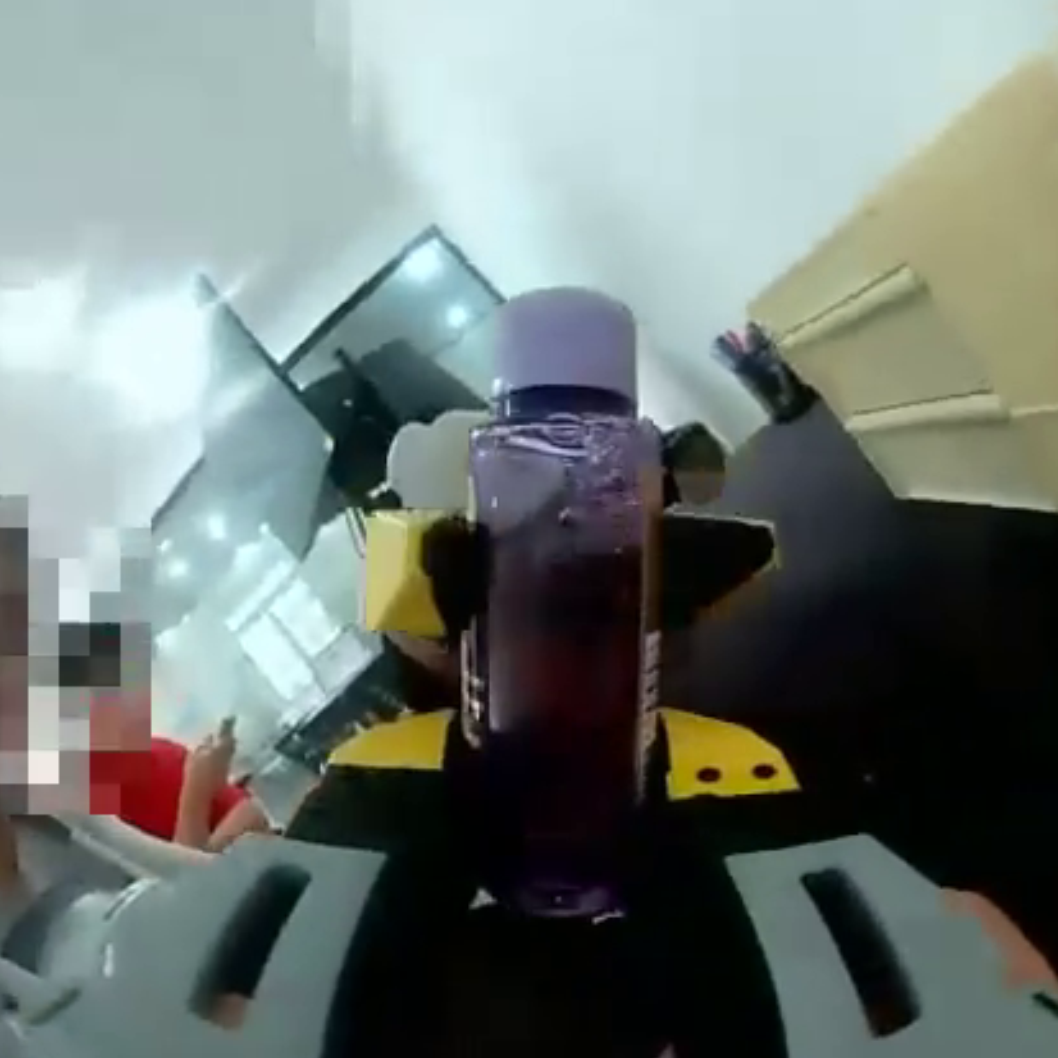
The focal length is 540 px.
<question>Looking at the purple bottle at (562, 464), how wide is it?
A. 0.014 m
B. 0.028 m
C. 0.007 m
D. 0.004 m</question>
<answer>B.</answer>
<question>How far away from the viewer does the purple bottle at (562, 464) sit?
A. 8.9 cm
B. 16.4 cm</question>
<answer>A.</answer>
